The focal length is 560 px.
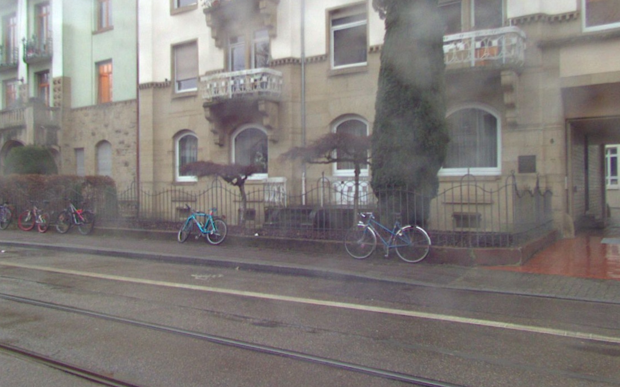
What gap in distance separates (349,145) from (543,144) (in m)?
5.52

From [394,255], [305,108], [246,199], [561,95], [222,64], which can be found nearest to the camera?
[394,255]

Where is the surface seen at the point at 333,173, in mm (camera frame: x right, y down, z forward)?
(760, -679, 19288)

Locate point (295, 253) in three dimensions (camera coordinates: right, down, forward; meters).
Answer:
(-0.36, 1.29, 12.48)

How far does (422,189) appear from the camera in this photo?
39.1ft

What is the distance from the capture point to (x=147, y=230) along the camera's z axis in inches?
619

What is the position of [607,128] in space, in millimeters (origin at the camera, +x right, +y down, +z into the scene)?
(9652, -2095, 19747)

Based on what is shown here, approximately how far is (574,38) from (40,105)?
2150 centimetres

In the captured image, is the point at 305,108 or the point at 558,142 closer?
the point at 558,142

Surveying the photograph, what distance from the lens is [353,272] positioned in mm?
10243

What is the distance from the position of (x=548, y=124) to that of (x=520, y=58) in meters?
1.83

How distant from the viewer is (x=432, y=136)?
11.8 meters

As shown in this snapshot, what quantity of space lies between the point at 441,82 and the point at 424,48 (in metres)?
0.76

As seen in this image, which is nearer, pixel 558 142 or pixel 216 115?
pixel 558 142

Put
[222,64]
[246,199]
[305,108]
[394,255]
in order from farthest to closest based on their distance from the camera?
[222,64] > [305,108] > [246,199] > [394,255]

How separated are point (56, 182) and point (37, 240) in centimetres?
519

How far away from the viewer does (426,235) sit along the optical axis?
10.8 meters

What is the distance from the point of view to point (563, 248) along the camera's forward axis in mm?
15585

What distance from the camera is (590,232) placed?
17728 millimetres

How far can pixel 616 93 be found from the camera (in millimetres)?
15662

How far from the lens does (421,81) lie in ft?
38.9

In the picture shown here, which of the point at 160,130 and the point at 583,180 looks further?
the point at 160,130

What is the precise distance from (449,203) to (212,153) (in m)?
9.03
